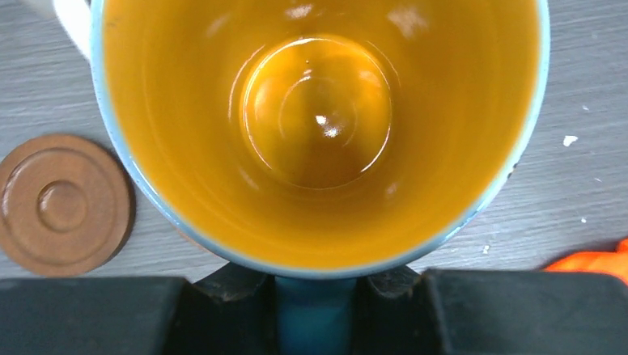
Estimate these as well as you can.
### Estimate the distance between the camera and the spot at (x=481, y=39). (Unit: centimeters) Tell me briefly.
Close to 7.9cm.

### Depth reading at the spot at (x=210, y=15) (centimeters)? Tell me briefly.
Depth: 10.0cm.

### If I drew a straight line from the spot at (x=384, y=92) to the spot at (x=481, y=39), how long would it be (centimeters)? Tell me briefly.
7.0cm

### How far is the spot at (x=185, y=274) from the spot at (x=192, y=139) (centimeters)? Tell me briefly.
I'd say 20.8cm.

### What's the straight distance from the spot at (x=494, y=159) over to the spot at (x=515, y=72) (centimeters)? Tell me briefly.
~1.8cm

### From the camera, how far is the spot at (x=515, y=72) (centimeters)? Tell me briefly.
Roughly 6.9cm.

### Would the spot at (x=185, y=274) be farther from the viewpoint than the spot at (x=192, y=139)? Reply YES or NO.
YES

